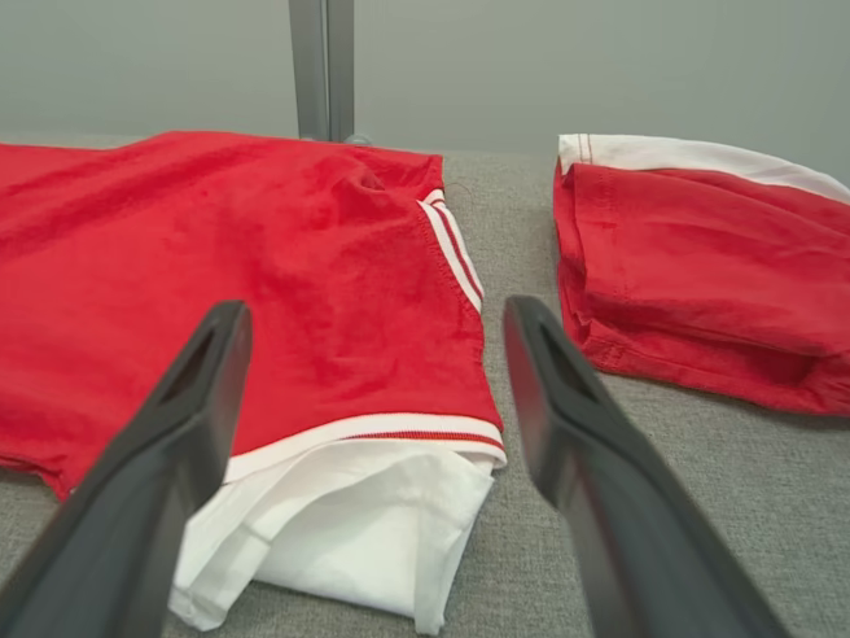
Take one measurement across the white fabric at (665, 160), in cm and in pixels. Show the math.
Physical size ~ 13.6 cm
Edge pixels: (561, 147), (838, 182)
Size in the image = sqrt((838 - 561)**2 + (182 - 147)**2) = 279 px
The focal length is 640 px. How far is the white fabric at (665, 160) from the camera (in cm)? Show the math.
Depth = focal length * physical size / size in the image = 640 * 13.6 / 279 = 31.2 cm
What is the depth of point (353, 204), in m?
0.32
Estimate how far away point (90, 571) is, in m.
0.06
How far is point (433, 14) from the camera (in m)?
0.68
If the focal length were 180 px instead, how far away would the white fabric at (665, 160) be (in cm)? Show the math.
Depth = focal length * physical size / size in the image = 180 * 13.6 / 279 = 8.8 cm
